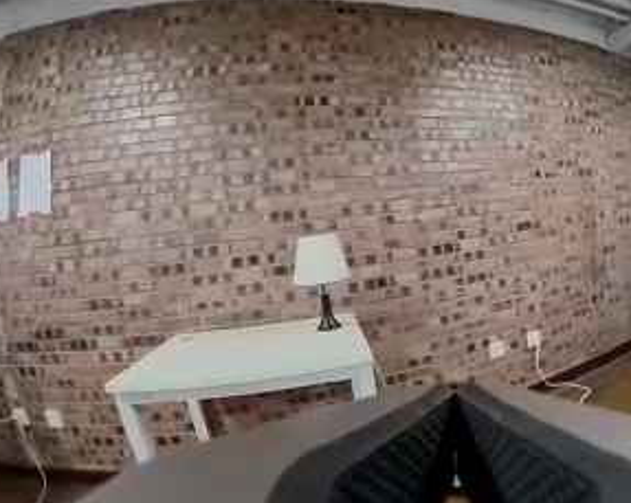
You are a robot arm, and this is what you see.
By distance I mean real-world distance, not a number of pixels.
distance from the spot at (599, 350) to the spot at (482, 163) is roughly 1.47 m
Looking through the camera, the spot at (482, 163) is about 1.53 m away.
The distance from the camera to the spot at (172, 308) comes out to 1.52 m.
